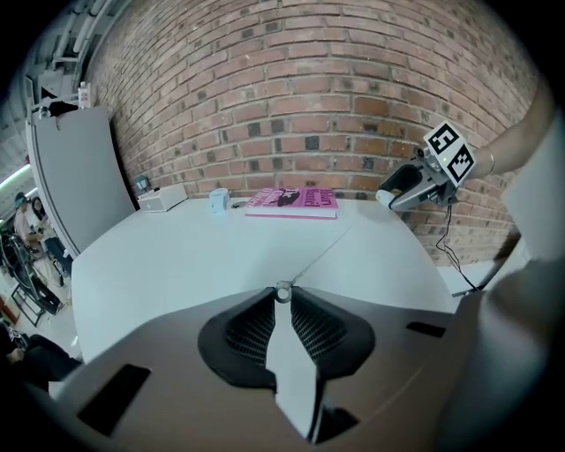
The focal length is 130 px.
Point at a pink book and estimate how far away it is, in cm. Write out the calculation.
Pixel: (285, 201)
Opposite edges: (248, 201), (336, 203)
Apparent span = √((336 - 248)² + (203 - 201)²) = 88 px
Real span ≈ 23.3 cm
Distance from the camera = focal length · real span / apparent span = 130 · 23.3 / 88 = 34.4 cm
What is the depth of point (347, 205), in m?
0.366
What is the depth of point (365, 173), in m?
0.367
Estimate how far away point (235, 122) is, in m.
0.361
